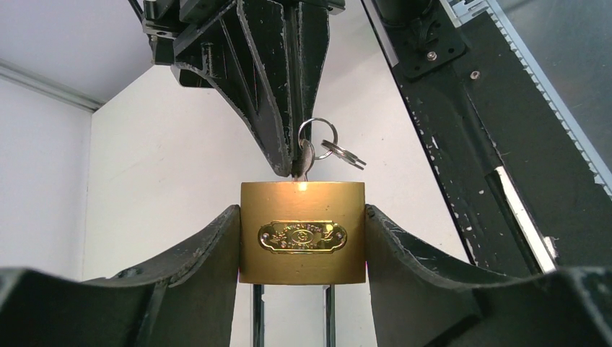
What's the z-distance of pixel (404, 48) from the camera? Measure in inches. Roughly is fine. about 15 in
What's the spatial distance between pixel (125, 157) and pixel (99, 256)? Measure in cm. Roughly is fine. about 21 cm
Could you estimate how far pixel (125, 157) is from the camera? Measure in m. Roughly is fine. about 0.66 m
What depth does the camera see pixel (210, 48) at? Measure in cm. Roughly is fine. about 18 cm
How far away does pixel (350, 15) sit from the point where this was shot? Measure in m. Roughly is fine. about 0.45 m
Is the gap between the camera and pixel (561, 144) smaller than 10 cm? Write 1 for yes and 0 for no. 0
